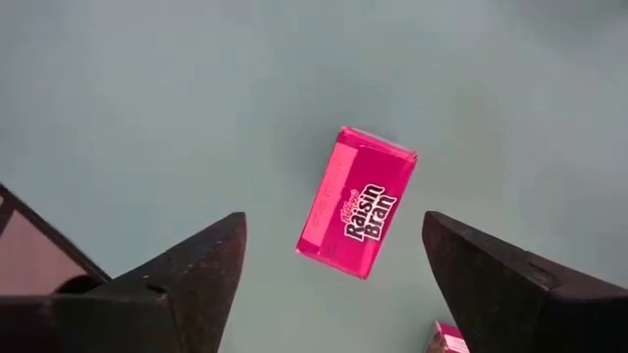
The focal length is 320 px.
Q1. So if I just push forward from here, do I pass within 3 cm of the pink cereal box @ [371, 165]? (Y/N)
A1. Y

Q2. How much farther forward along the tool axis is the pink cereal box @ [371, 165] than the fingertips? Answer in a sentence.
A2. Moving straight along its axis, the tool tip reaches the level of the pink cereal box @ [371, 165] after 5.4 cm.

